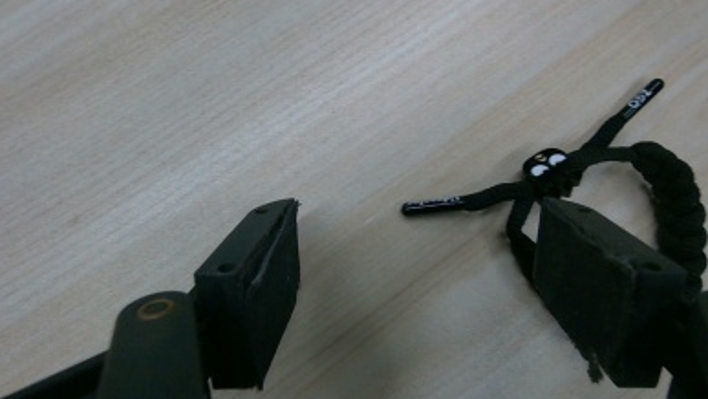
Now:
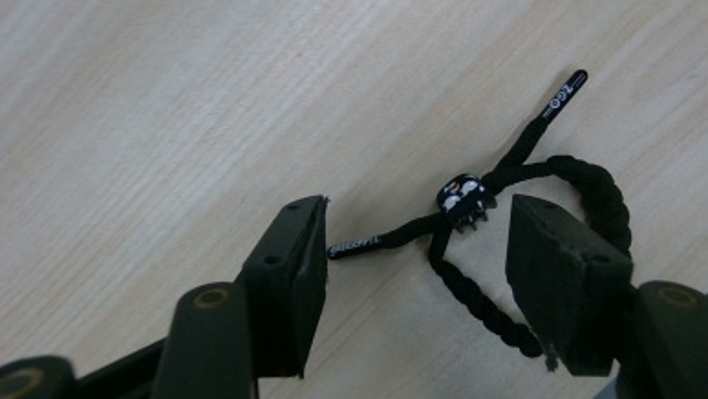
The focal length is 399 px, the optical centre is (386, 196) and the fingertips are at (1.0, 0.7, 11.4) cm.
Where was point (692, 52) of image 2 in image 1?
out of view
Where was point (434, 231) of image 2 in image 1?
[516, 198]
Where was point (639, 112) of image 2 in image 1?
[704, 130]
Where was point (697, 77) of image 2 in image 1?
out of view
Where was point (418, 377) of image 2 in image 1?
[473, 368]
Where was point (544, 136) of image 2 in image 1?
[621, 134]
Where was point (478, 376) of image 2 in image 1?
[537, 376]
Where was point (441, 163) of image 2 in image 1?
[525, 141]
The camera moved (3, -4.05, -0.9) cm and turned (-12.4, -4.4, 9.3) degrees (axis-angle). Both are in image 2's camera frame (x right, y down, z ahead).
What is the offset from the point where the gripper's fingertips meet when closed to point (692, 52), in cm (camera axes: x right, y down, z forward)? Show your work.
Match in image 1: out of view, so can't triangulate
Estimated depth ≈ 12.2 cm
Right of the camera ≈ 9.5 cm
Down from the camera ≈ -4.5 cm
From the fingertips = (right, down, depth) − fingertips = (9.5, -4.5, 12.2) − (1.0, 0.7, 11.4) = (8.5, -5.2, 0.8) cm
Between the fingers? no
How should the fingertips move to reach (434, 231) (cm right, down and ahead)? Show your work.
Match in image 1: (516, 198)
Lens distortion: small
Corrected for the turn = (516, 198) rotated by (12.4, 4.4, -9.3) degrees = (546, 84)
Disparity in y = 84 − 231 = -147 px
Pixels from centre = 84 − 196 = -112 px
Depth = (focal length × move down − pixels from centre × move ahead) / disparity = (399 × (-4.05) − (-112) × (-0.9)) / (-147) = (-1615.95 − 100.8) / (-147) = -1716.75 / (-147) = 11.7 cm
Right of the camera = (x − centre x) × depth / focal length = (434 − 386) × 11.7 / 399 = 1.4 cm
Down from the camera = (y − centre y) × depth / focal length = (231 − 196) × 11.7 / 399 = 1.0 cm
From the fingertips = (right, down, depth) − fingertips = (1.4, 1.0, 11.7) − (1.0, 0.7, 11.4) = (0.4, 0.3, 0.3) cm
Between the fingers? yes
